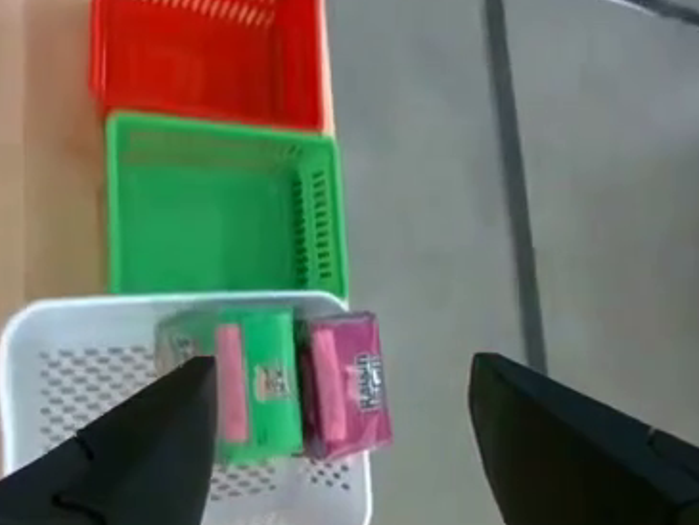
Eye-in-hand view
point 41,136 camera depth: 379 millimetres
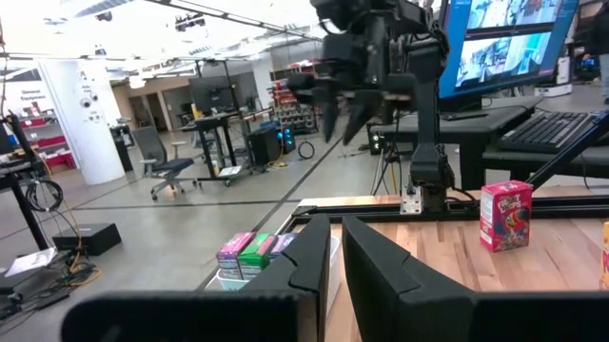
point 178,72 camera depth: 4742 millimetres
